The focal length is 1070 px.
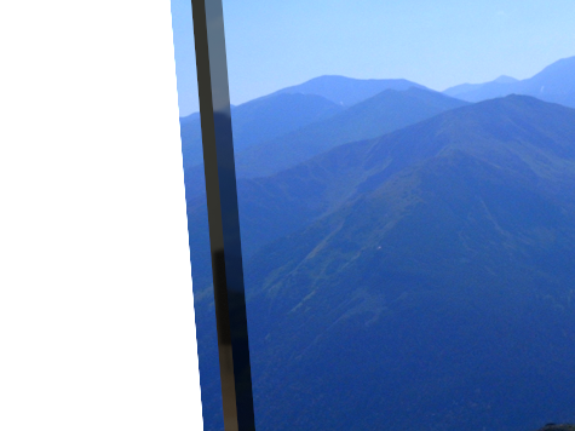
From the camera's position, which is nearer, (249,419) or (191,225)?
(249,419)

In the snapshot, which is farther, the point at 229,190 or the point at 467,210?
the point at 467,210

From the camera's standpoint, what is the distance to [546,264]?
345 inches

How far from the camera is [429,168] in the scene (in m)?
8.99

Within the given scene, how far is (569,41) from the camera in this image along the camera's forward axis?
8.57 meters

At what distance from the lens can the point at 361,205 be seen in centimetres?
913

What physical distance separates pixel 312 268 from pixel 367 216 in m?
0.64

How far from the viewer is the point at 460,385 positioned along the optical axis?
356 inches

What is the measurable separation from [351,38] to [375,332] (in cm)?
249

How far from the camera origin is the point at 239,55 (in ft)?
29.9

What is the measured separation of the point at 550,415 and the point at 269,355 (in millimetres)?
2330

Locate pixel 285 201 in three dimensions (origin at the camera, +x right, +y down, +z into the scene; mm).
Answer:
(-24, -121, 9187)

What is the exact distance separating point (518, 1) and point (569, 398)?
3.19m

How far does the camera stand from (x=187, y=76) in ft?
29.7

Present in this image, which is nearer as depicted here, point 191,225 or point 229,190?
point 229,190

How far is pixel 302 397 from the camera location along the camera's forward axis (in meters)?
9.25

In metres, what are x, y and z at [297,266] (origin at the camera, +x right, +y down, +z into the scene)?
(0.08, 0.44, 9.21)

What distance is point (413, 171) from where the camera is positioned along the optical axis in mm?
9026

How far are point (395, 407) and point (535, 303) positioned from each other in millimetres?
1465

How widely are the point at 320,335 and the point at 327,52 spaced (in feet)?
7.91

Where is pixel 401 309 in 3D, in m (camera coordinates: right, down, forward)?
(0.95, 0.78, 9.11)
